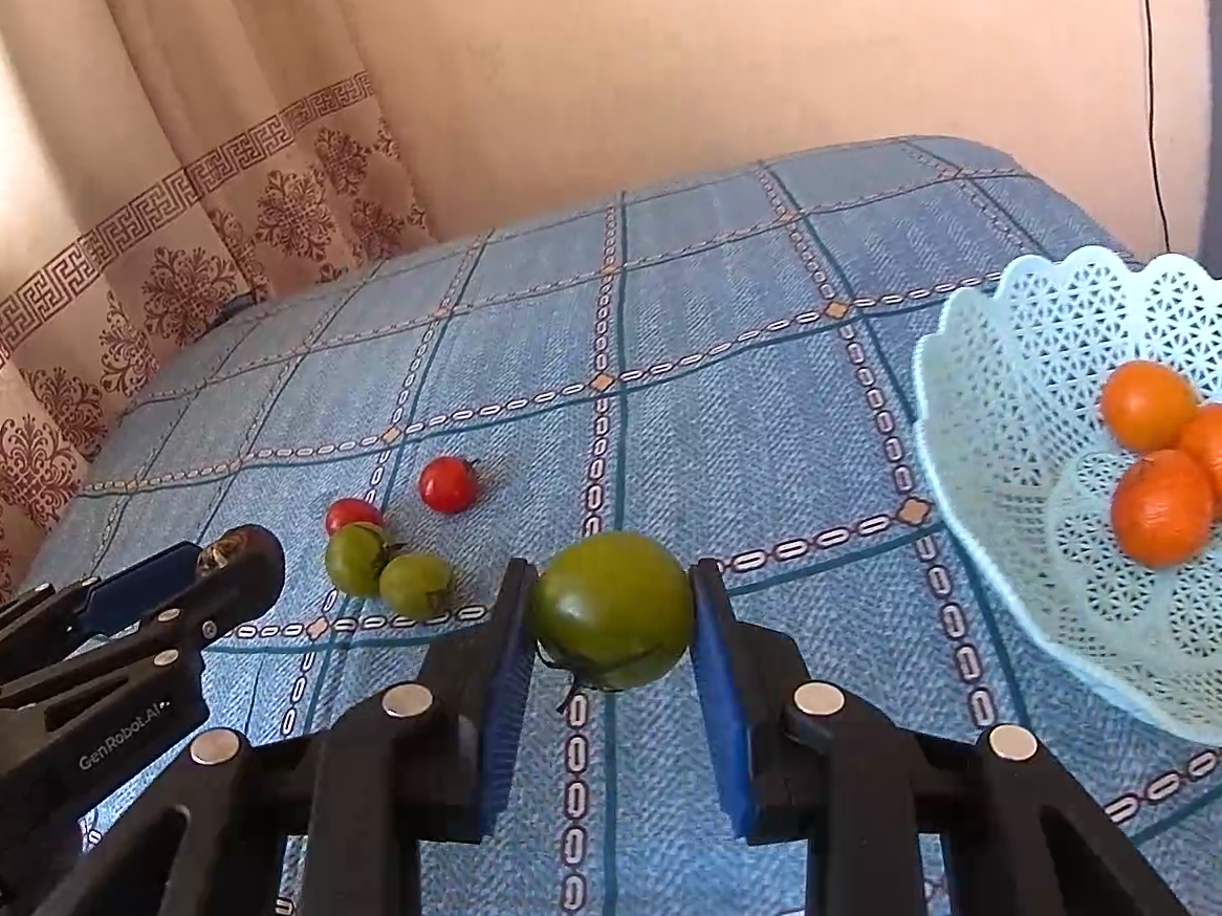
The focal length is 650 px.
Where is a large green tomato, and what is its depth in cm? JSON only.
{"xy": [612, 608], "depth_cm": 10.6}
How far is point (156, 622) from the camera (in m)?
0.140
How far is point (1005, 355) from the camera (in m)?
0.208
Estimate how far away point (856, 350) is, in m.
0.287
